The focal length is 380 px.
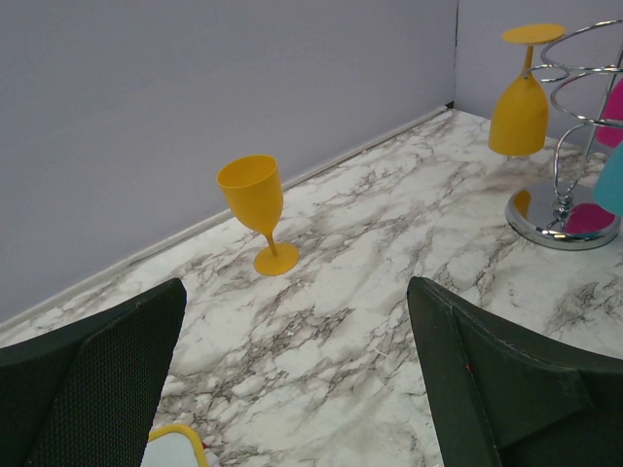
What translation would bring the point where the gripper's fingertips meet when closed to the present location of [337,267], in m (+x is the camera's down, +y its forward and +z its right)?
(0.024, 0.429, 0.041)

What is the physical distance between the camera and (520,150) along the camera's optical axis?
58.0 centimetres

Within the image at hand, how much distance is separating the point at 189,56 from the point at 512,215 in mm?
557

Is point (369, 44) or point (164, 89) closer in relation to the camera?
point (164, 89)

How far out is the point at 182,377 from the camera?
18.71 inches

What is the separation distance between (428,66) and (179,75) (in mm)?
562

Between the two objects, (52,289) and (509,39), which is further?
(52,289)

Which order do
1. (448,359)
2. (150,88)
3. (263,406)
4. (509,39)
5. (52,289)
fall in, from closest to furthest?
(448,359), (263,406), (509,39), (150,88), (52,289)

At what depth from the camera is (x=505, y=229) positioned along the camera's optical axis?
57.5 centimetres

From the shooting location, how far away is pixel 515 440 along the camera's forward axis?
2.89 inches

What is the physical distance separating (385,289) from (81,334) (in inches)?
18.40

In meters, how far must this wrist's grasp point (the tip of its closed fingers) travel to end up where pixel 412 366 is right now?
0.334

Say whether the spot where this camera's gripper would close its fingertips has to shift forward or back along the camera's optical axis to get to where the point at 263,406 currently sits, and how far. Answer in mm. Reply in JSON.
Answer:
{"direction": "forward", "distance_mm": 280}

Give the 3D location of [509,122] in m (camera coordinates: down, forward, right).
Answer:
(-0.174, 0.564, 0.290)

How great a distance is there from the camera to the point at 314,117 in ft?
2.522

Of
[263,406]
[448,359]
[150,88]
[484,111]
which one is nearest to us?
[448,359]

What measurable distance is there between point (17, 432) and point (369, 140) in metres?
0.865

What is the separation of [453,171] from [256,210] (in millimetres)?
406

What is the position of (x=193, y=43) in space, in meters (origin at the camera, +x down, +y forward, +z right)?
(-0.303, 0.586, -0.189)

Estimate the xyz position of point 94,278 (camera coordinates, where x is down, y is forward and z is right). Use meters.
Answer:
(0.069, 0.654, -0.381)

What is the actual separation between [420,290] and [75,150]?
60.8 centimetres

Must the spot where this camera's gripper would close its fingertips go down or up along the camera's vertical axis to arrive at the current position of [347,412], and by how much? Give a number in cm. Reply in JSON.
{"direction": "down", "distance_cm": 16.7}

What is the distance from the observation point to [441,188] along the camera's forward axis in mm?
682

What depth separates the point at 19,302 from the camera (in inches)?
24.78

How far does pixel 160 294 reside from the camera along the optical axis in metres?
0.124

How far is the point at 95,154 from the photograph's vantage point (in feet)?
1.925
